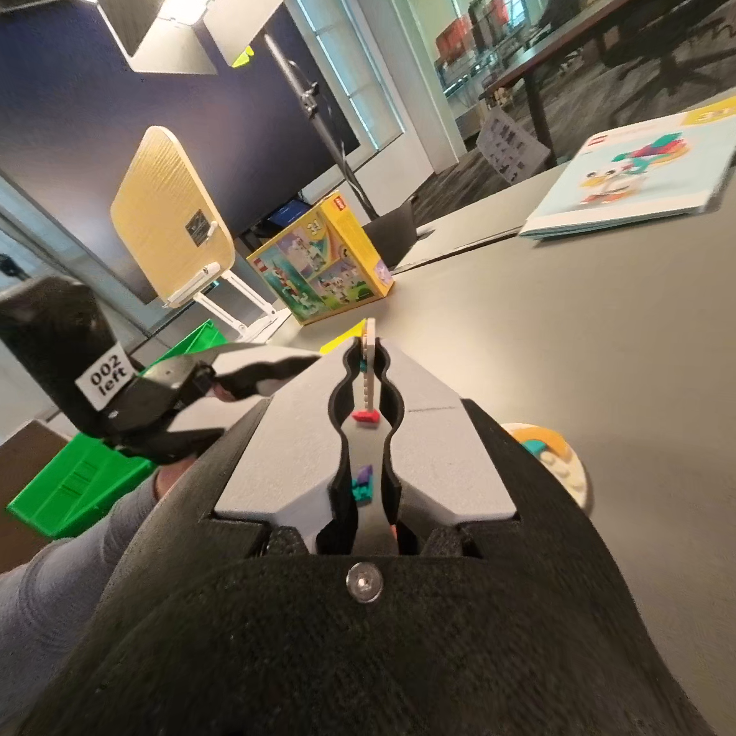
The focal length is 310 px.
What's the z-distance of the surface at (713, 313) from the camera? Answer: Approximately 6.1 in.
the depth at the surface at (508, 19)? Answer: Approximately 171.4 in.
Is the surface at (661, 160) more distant from the camera than 5 in? Write 1 for yes and 0 for no. Answer: 1
What depth does the camera see the surface at (485, 319) at? Answer: Approximately 10.3 in.
Which is farther from the spot the photo was taken from, the surface at (528, 273) or the surface at (318, 364)? Answer: The surface at (528, 273).
Guess how far the surface at (444, 221) is from the lens. Answer: Approximately 20.8 in.
Estimate the true distance between the surface at (713, 313) and the surface at (528, 273). Answer: Approximately 5.3 in.
